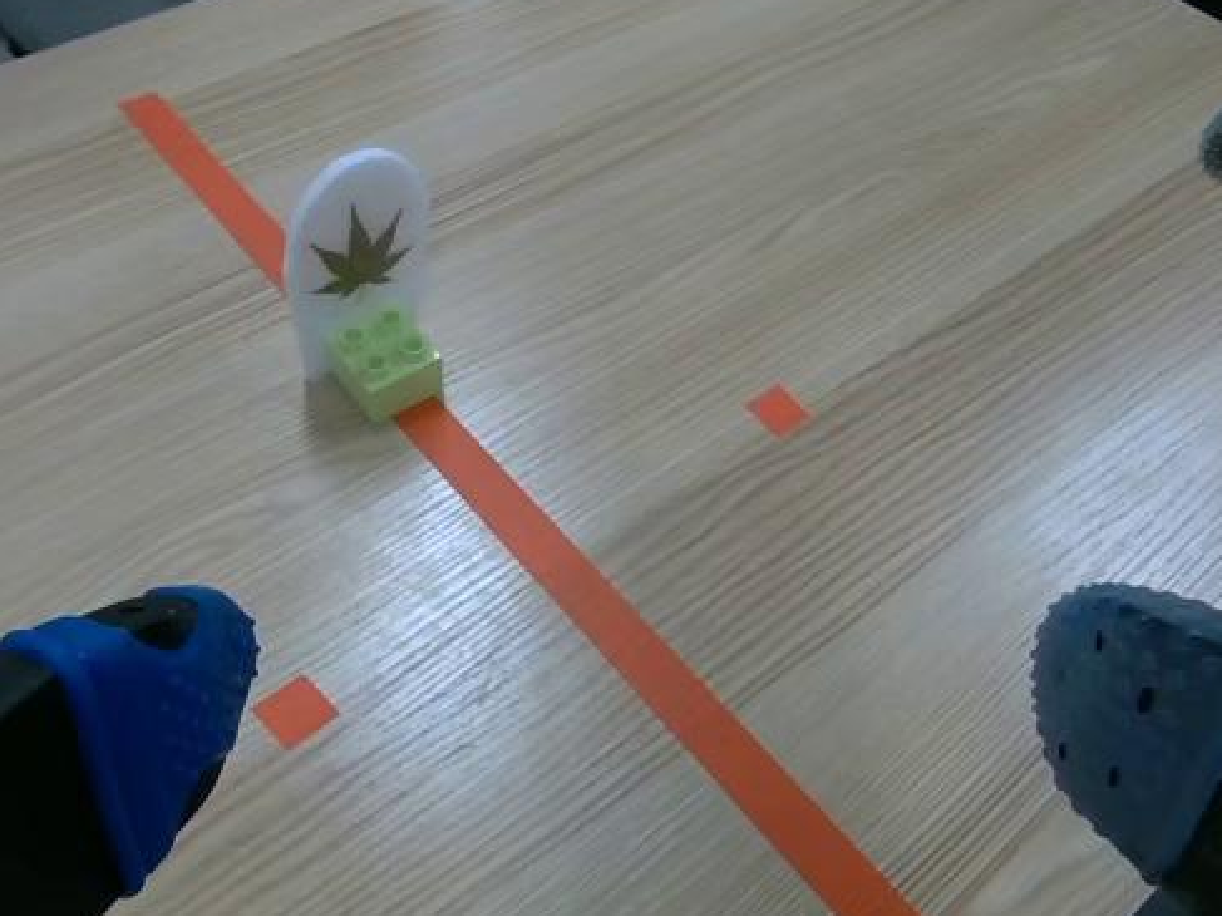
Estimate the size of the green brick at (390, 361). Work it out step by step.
Physical size ≈ 3.6 cm
Opposite edges: (342, 383), (429, 344)
Size in pixels = √((429 − 342)² + (383 − 344)²) = 95 px
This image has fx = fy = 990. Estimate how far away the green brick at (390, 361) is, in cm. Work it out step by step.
Distance = focal length × physical size / size in pixels = 990 × 3.6 / 95 = 37.5 cm
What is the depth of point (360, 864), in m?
0.292
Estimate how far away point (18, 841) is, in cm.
7.9
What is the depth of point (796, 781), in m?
0.313
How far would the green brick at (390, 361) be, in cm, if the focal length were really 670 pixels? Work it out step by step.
Distance = focal length × physical size / size in pixels = 670 × 3.6 / 95 = 25.4 cm
